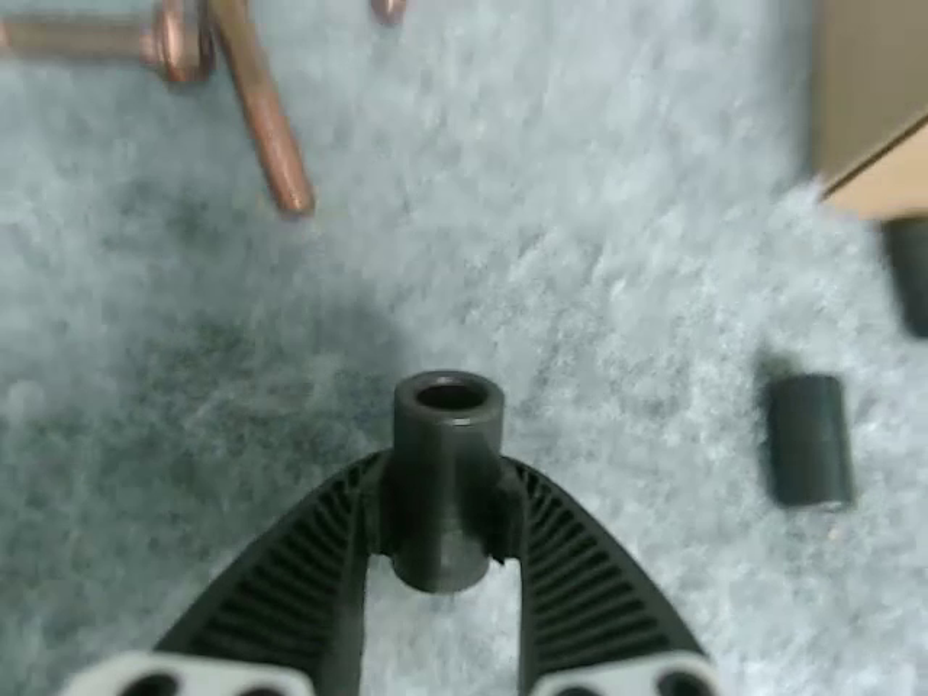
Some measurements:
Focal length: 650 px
Question: How wide is the short black sleeve where the fingers would close on it, in inches? Number only.
Answer: 0.9

Question: Give me a length estimate for the short black sleeve. (Unit: inches) Number only.
Answer: 1.5

Question: please estimate depth for the short black sleeve
(Unit: inches) Number only.
Answer: 3.9

